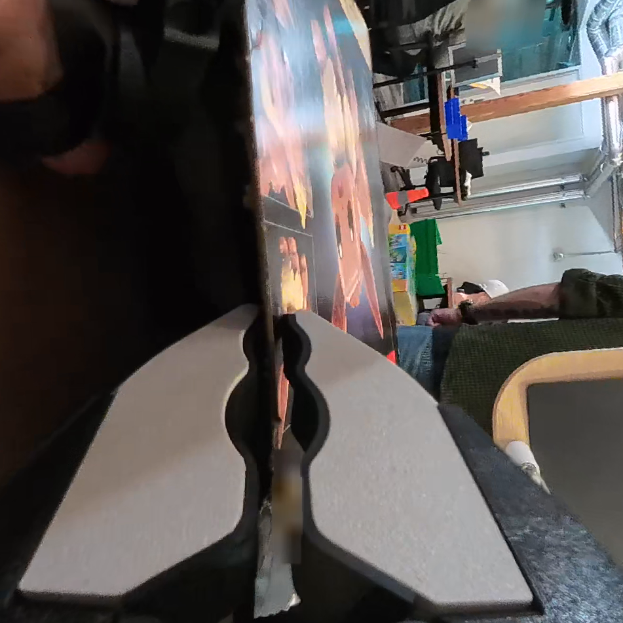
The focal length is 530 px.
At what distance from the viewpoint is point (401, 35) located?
3.59m

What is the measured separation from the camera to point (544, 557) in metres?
0.07

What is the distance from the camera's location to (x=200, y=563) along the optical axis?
0.213ft

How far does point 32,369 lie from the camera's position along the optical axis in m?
0.16

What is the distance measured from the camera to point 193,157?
14.2 cm

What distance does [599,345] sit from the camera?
3.186 ft
